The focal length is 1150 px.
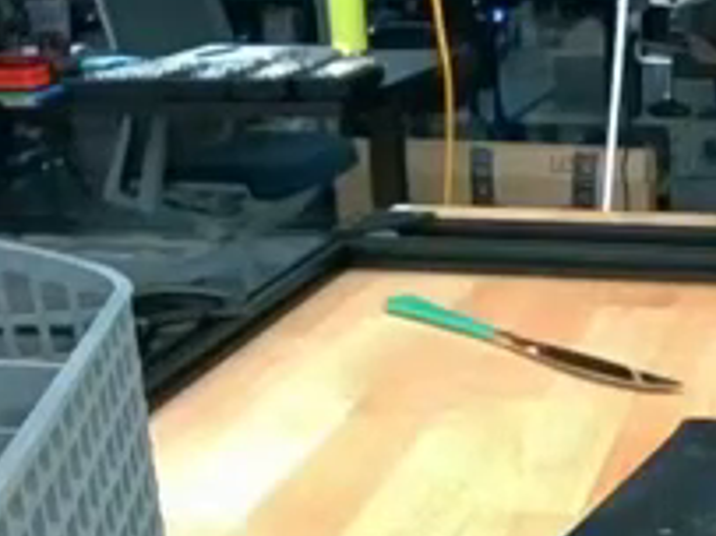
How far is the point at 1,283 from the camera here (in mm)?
414

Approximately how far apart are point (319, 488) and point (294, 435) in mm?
61

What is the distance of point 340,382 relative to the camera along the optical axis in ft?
2.123

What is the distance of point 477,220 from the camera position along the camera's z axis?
0.893m

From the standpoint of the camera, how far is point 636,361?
625 mm

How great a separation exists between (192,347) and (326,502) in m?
0.196

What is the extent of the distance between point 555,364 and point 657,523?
0.563 metres

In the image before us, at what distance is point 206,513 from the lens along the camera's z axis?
52.3cm

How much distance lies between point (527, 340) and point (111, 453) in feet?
1.147

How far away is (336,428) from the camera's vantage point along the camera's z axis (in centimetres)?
58.7

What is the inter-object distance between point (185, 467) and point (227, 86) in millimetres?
1767

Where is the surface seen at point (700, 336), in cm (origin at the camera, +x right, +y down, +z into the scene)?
(20.0, 4.1, 64.9)

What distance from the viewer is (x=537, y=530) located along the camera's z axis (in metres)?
0.466

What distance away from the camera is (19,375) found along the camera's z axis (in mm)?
383

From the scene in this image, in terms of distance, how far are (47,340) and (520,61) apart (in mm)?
3280

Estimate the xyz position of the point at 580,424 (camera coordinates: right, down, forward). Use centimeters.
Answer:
(10.9, 7.8, 55.6)

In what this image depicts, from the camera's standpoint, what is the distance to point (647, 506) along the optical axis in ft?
0.273

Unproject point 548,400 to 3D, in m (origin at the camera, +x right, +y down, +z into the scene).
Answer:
(0.099, 0.069, 0.588)
